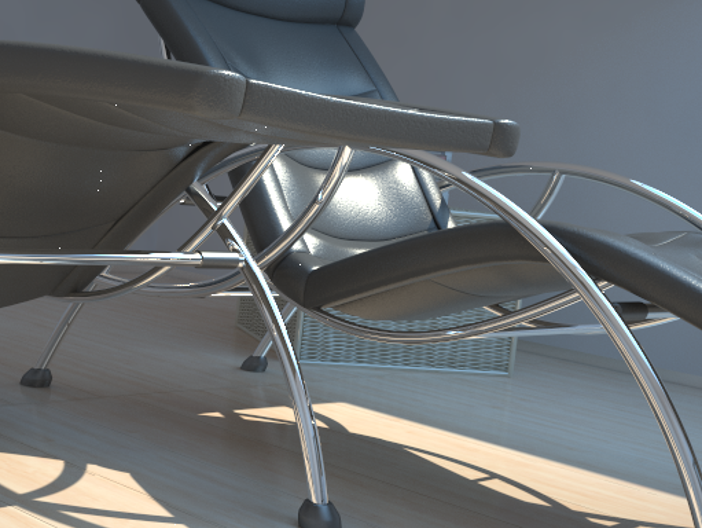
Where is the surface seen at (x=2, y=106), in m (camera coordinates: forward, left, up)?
(1.64, 0.48, 0.22)

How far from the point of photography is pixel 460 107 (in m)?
4.83

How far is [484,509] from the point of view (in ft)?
7.56

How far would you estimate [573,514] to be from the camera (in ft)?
7.71

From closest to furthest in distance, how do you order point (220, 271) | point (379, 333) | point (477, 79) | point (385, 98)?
point (379, 333), point (385, 98), point (477, 79), point (220, 271)

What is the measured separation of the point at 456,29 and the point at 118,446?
287cm

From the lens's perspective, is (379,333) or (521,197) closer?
(379,333)

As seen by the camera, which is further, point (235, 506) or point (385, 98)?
point (385, 98)

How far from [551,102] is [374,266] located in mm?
2448

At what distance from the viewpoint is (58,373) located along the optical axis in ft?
10.2

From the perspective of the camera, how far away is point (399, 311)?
2545 millimetres

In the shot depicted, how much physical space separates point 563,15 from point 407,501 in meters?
2.71

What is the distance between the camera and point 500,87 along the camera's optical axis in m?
4.71

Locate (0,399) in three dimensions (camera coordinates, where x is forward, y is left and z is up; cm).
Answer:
(273, 80, -31)

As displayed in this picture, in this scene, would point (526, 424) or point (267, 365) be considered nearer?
point (526, 424)

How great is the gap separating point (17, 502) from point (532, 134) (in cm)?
304

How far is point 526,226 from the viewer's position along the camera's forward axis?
6.69ft

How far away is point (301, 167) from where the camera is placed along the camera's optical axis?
2.74 metres

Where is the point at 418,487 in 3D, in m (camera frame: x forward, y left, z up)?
(2.41, -0.13, -0.44)

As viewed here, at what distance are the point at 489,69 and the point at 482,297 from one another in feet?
7.86

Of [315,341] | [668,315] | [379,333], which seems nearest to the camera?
[668,315]

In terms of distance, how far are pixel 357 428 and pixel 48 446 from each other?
806 mm

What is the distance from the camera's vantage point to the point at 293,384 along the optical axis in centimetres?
208
